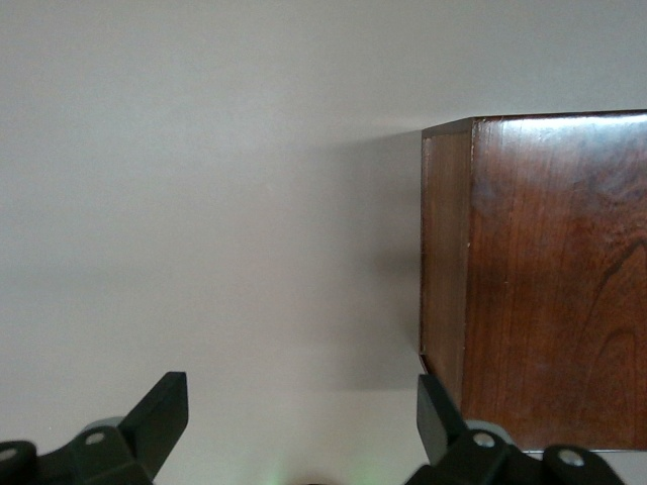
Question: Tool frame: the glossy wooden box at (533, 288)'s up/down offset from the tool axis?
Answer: 0.5 cm up.

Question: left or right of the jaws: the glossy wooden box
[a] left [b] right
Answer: [b] right

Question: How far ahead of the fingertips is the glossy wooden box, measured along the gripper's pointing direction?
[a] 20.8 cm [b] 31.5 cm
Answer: [a] 20.8 cm

